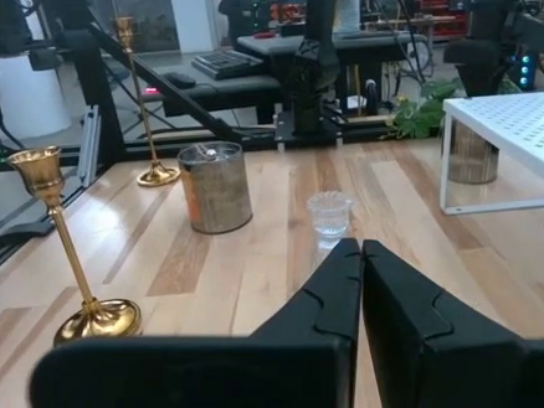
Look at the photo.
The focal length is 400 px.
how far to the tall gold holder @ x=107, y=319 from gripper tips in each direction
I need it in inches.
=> 7.6 left, 6.6 down, 7.1 forward
